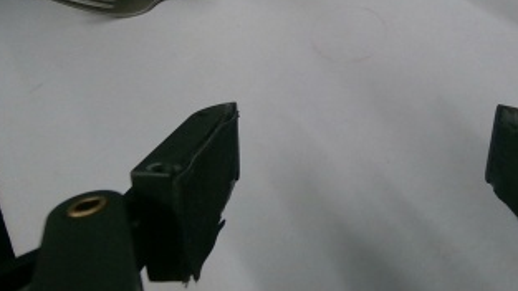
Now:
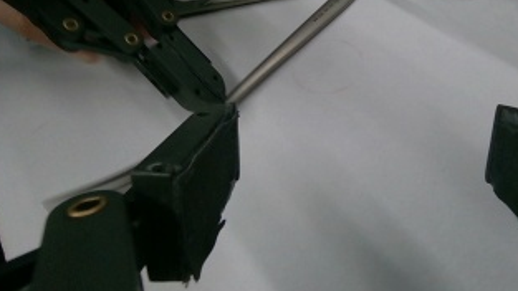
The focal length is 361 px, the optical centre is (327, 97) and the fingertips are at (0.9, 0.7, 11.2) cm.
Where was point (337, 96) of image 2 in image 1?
[357, 64]
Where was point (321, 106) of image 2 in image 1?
[339, 74]
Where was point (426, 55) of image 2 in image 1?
[453, 26]
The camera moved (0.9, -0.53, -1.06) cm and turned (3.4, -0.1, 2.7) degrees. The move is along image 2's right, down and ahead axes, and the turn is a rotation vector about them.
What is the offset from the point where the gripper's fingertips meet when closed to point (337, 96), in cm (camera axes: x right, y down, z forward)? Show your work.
Match in image 1: (357, 64)
Lens distortion: small
Corrected for the turn = (357, 64) rotated by (-3.4, 0.1, -2.7) degrees = (356, 84)
Disparity in x = 356 - 337 = 19 px
Pixels from centre = 356 - 327 = 29 px
Depth = (focal length × move right - pixels from centre × move ahead) / disparity = (361 × 0.9 - 29 × (-1.06)) / 19 = (324.9 - (-30.74)) / 19 = 355.64 / 19 = 18.7 cm
Right of the camera = (x - centre x) × depth / focal length = (337 - 327) × 18.7 / 361 = 0.5 cm
Down from the camera = (y - centre y) × depth / focal length = (96 - 97) × 18.7 / 361 = -0.1 cm
From the fingertips = (right, down, depth) - fingertips = (0.5, -0.1, 18.7) - (0.9, 0.7, 11.2) = (-0.4, -0.8, 7.5) cm
Is that point where the fingertips would close? no
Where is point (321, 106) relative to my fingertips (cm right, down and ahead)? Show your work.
Match in image 1: (339, 74)
Lens distortion: small
Corrected for the turn = (339, 74) rotated by (-3.4, 0.1, -2.7) degrees = (339, 95)
Disparity in x = 339 - 321 = 18 px
Pixels from centre = 339 - 327 = 12 px
Depth = (focal length × move right - pixels from centre × move ahead) / disparity = (361 × 0.9 - 12 × (-1.06)) / 18 = (324.9 - (-12.72)) / 18 = 337.62 / 18 = 18.8 cm
Right of the camera = (x - centre x) × depth / focal length = (321 - 327) × 18.8 / 361 = -0.3 cm
Down from the camera = (y - centre y) × depth / focal length = (106 - 97) × 18.8 / 361 = 0.5 cm
From the fingertips = (right, down, depth) - fingertips = (-0.3, 0.5, 18.8) - (0.9, 0.7, 11.2) = (-1.2, -0.2, 7.6) cm
Is that point where the fingertips would close? no
